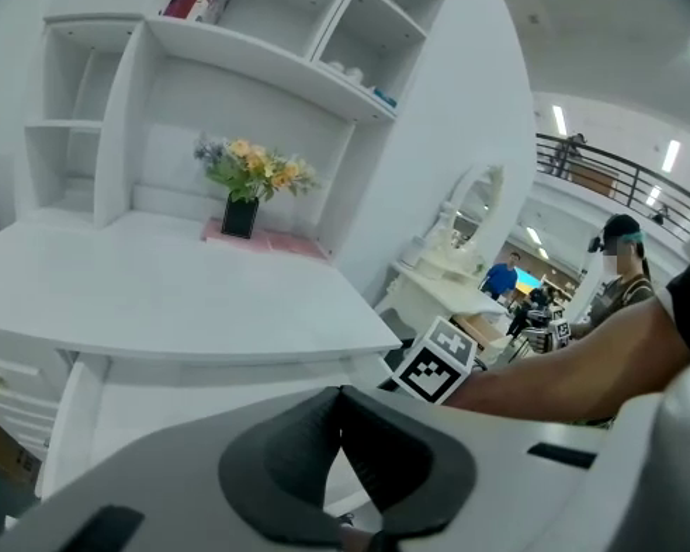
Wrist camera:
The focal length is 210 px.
Q1. Compute the depth of the spot at pixel (465, 160) in camera coordinates.
A1. about 42.9 in

Q2. How far is the spot at pixel (399, 268) from where the picture was taken?
A2. about 46.2 in

Q3. What depth does the camera see the spot at pixel (446, 308) at?
A3. about 36.1 in

Q4. At what distance from the camera does the spot at pixel (200, 183) appear?
A4. about 23.8 in

Q5. Out of the spot at pixel (270, 181) and the spot at pixel (342, 108), which one is the farther away?
A5. the spot at pixel (342, 108)

Q6. From this vantage point, how far off is the spot at pixel (193, 306)?
A6. about 12.1 in

